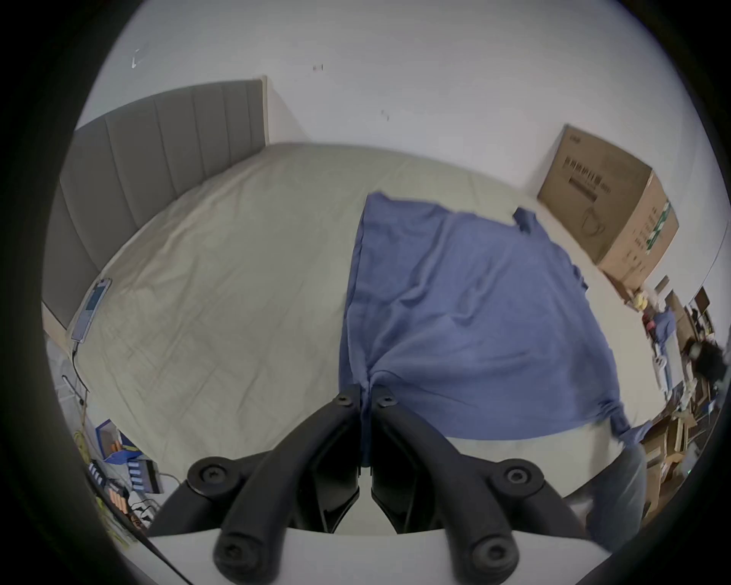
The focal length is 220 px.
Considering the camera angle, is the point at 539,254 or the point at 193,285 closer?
the point at 193,285

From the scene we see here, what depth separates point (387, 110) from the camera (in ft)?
2.451

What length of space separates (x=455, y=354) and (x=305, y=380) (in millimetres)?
164

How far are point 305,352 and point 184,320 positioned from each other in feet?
0.582

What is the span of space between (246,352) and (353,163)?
678 mm

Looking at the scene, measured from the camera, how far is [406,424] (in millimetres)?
70

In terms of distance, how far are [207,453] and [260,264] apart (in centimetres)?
25.8

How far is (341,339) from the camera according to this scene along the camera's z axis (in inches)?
9.23

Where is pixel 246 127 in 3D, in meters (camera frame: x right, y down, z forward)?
(-0.505, -0.697, 0.640)

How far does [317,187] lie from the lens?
486 millimetres

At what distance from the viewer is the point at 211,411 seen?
161 millimetres

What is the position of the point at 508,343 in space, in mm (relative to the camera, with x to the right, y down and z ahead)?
(196, 69, 251)

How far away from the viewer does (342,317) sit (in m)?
0.257

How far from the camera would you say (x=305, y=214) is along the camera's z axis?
1.307 feet

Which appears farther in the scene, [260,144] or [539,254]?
[260,144]

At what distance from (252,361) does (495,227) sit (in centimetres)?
55.8

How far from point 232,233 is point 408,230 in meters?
0.329

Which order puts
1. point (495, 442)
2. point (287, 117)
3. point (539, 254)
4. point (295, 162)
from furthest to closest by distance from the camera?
point (287, 117) → point (295, 162) → point (539, 254) → point (495, 442)

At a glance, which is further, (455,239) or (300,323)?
(455,239)

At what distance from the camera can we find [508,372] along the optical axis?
0.730ft

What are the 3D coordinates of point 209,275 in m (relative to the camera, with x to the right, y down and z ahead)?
(-0.238, -0.027, 0.272)

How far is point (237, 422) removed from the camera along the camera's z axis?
0.161m

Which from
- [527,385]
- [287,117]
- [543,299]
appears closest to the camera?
[527,385]
